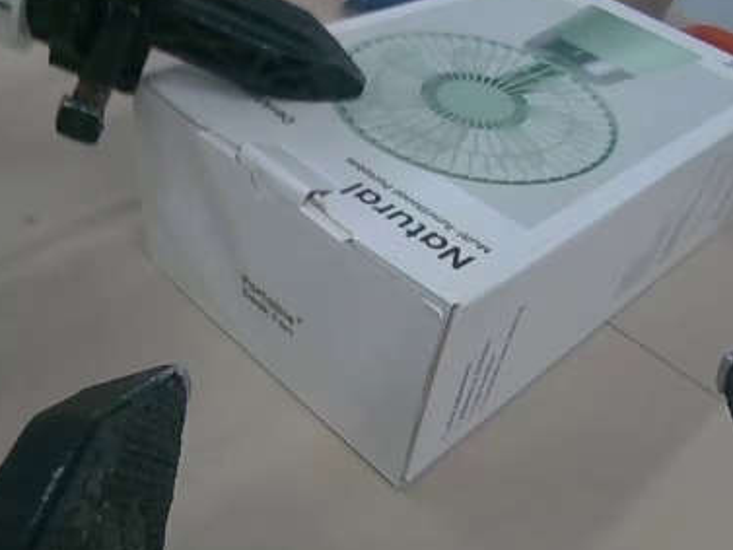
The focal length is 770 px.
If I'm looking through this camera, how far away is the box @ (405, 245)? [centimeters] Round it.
around 22 centimeters
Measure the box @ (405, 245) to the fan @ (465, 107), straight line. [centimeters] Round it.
around 9 centimeters
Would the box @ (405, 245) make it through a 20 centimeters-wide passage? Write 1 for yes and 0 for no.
1
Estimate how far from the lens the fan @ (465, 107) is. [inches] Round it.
around 11 inches
